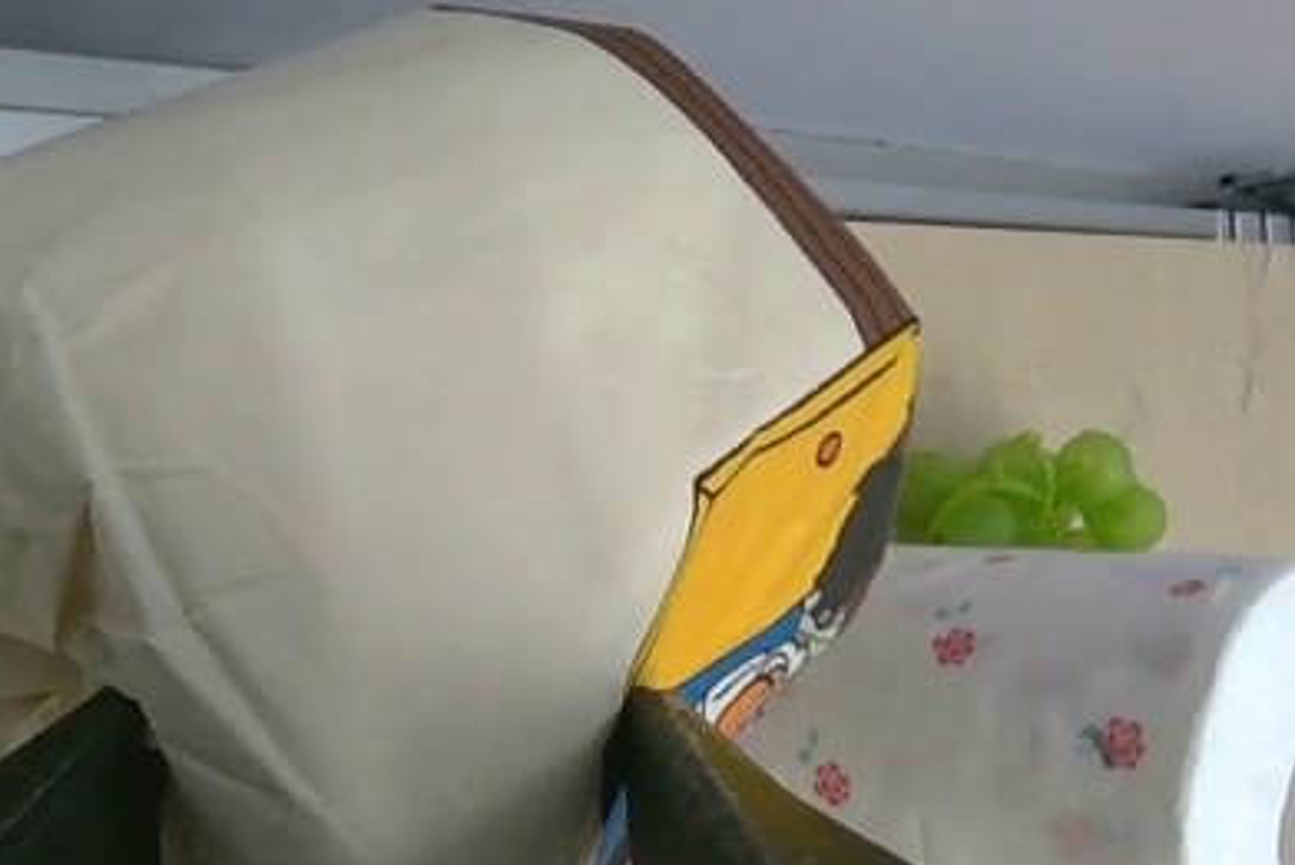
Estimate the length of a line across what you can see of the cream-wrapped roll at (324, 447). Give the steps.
Physical span ≈ 10.5 cm
Opposite edges: (73, 702), (693, 75)
Span in pixels = √((693 − 73)² + (702 − 75)²) = 882 px
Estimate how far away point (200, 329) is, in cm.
12.4
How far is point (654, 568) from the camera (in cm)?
13.6
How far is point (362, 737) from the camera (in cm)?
12.0
